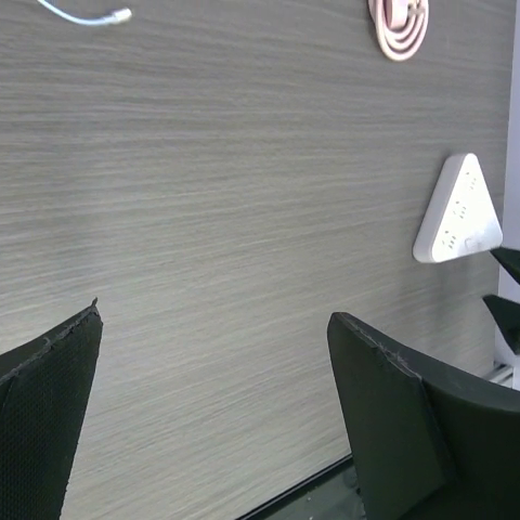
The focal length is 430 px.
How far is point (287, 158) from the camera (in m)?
0.412
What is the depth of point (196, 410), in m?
0.390
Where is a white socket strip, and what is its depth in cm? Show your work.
Location: (460, 226)
Edges: (440, 174), (461, 256)
Apparent span = √((461 − 440)² + (256 − 174)²) = 85 px
Actual span ≈ 11.1 cm
Depth = focal length × actual span ÷ apparent span = 430 × 11.1 ÷ 85 = 56.2 cm
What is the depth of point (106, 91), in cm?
31.1
